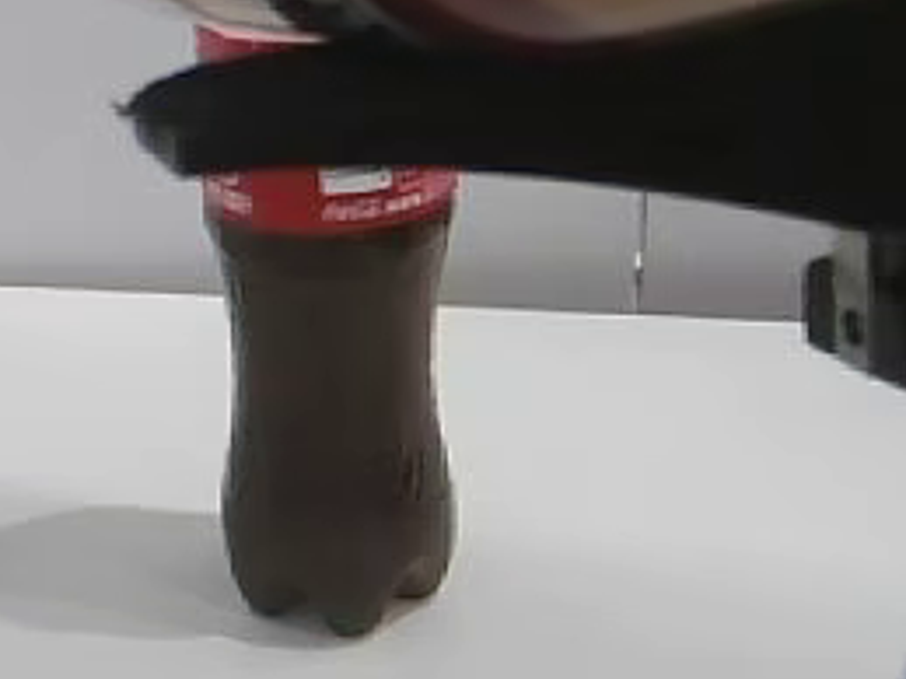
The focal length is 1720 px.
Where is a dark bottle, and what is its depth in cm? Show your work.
Location: (334, 488)
Endpoints: (236, 402), (435, 402)
Apparent size = 435 - 236 = 199 px
Actual size ≈ 5.0 cm
Depth = focal length * actual size / apparent size = 1720 * 5.0 / 199 = 43.2 cm
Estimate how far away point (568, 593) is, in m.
0.458
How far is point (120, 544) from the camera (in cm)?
48.8
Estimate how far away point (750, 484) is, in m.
0.509
